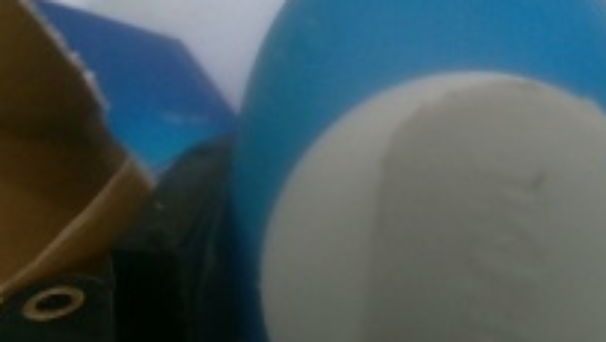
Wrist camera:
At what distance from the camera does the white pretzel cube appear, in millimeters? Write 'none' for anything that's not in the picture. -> none
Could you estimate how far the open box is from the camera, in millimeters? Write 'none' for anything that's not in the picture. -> 408
